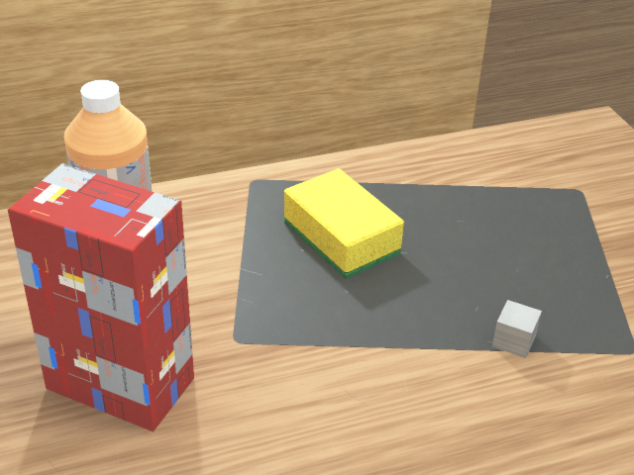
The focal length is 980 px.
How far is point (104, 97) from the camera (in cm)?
77.9
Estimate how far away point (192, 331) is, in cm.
77.0
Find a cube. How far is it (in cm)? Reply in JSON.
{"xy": [516, 329], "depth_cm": 74.4}
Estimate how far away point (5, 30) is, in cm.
109.0
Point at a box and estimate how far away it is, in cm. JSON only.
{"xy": [106, 292], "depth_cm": 61.8}
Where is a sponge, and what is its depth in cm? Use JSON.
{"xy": [343, 223], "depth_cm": 82.1}
